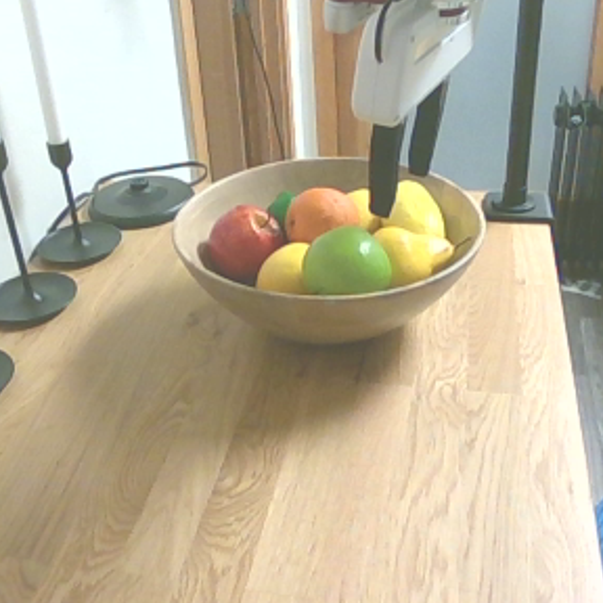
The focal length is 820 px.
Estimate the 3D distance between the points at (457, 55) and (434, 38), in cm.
7.3
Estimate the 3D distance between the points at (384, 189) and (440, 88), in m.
0.108
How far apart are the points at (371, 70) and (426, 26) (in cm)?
5.4
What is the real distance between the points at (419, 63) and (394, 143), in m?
0.065
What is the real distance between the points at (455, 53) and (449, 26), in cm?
3.6
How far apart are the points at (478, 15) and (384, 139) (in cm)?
16.1
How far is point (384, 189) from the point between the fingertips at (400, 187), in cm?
5.5
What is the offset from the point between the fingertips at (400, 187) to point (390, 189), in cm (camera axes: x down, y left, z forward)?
0.6, 1.7, -5.3
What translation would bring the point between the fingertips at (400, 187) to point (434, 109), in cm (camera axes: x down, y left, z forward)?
-6.7, -2.8, -0.5
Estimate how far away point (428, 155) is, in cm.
73.8
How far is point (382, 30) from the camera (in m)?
0.554
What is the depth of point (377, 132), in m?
0.638
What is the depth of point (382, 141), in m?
0.641
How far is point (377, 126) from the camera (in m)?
0.633
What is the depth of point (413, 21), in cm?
56.5
